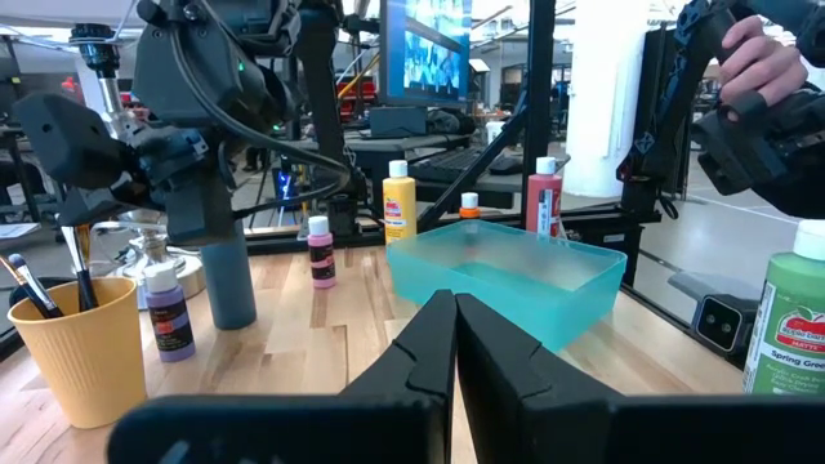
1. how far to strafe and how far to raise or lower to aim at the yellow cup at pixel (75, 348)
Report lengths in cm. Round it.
28 cm to the left, 14 cm down.
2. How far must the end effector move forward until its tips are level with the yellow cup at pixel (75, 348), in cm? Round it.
17 cm.
